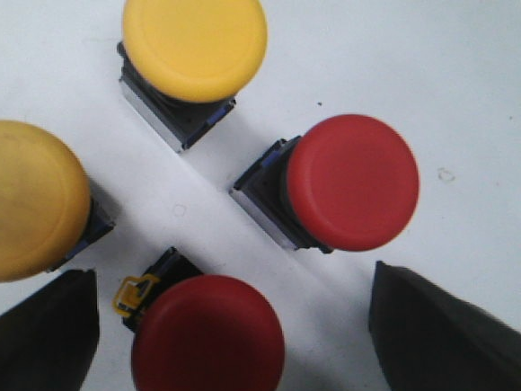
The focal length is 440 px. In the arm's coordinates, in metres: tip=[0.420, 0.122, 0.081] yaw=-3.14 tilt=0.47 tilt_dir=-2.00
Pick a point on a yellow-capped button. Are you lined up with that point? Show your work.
Yellow-capped button: at (19, 188)
Where the gripper would land: (232, 323)
Error right in the picture ≈ -0.052 m
Error up in the picture ≈ 0.032 m
Picture right, in the arm's axes = (cos(yaw), sin(yaw)) = (cos(-3.14), sin(-3.14)) = (-1.000, -0.002)
Picture up, in the arm's axes = (-sin(yaw), cos(yaw)) = (0.002, -1.000)
Move = error right * picture right + error up * picture up = -0.052 * (-1.000, -0.002) + 0.032 * (0.002, -1.000) = (0.052, -0.032) m
Goal = tip + move = (0.420, 0.122) + (0.052, -0.032) = (0.472, 0.090) m
Distance to move = sqrt(0.052^2 + (-0.032)^2) = 0.061 m
Lined up (within 0.02 m)? 0.061 >= 0.02, so no
